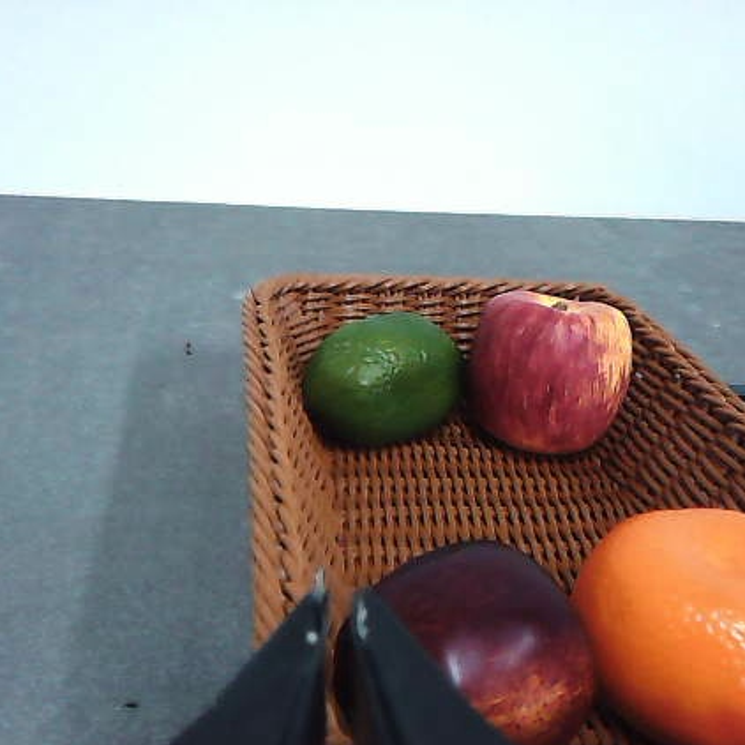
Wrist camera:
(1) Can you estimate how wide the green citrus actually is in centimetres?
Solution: Roughly 7.2 centimeters.
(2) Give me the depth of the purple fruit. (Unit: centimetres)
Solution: The depth is 19.8 centimeters.
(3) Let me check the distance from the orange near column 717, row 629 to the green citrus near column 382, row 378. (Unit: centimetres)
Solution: Around 16.9 centimeters, point to point.
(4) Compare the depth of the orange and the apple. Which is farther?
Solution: The farther one is the apple.
